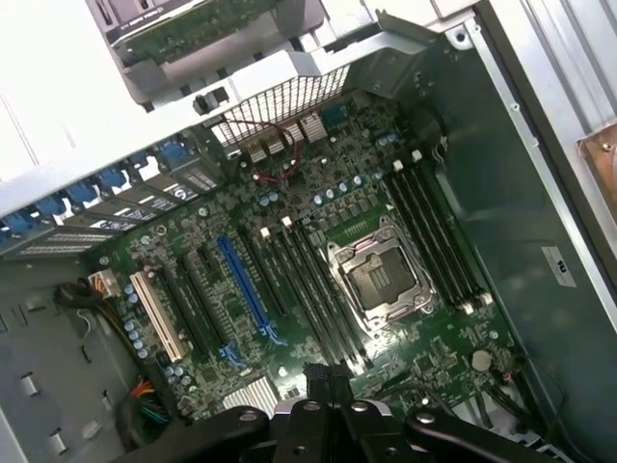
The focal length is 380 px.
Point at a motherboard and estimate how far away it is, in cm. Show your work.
Position in the image: (329, 256)
Edge pixels: (160, 371), (455, 221)
Size in the image = √((455 - 160)² + (371 - 221)²) = 331 px
Real size ≈ 30.9 cm
Depth = focal length × real size / size in the image = 380 × 30.9 / 331 = 35.5 cm
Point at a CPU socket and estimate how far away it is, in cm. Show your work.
Position in the image: (382, 279)
Edge pixels: (362, 238), (401, 316)
Size in the image = √((401 - 362)² + (316 - 238)²) = 87 px
Real size ≈ 8.2 cm
Depth = focal length × real size / size in the image = 380 × 8.2 / 87 = 35.8 cm
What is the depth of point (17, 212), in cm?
22.4
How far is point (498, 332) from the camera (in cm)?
36.6
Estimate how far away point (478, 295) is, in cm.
35.1
